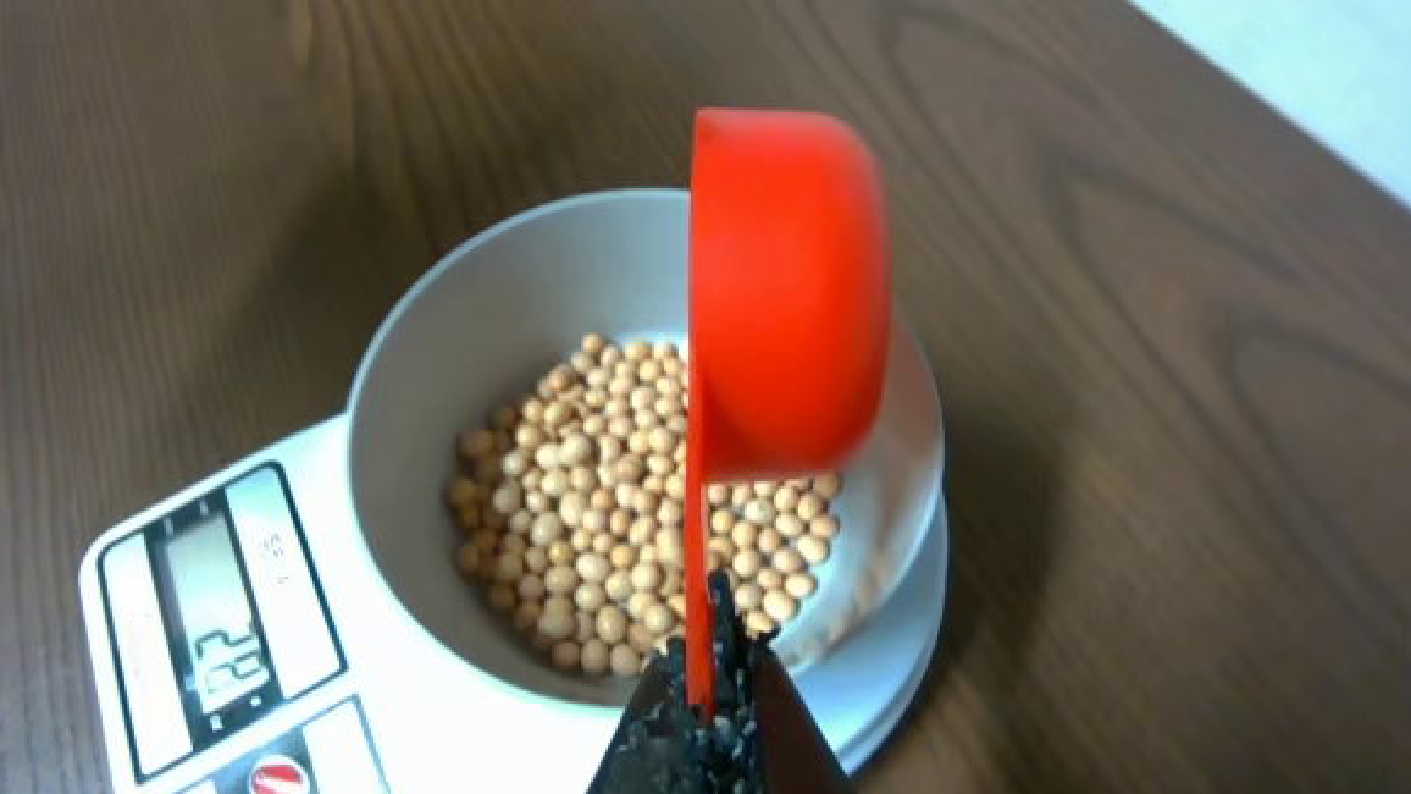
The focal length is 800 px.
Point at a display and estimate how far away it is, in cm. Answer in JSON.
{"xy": [201, 572], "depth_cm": 21.3}
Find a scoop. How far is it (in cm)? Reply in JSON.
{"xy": [787, 247], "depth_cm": 10.5}
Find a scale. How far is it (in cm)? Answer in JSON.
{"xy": [325, 756], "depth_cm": 18.9}
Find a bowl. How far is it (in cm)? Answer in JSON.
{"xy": [570, 272], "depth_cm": 19.7}
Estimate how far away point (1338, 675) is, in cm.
21.8
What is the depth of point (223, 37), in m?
0.354
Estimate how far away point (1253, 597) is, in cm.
22.9
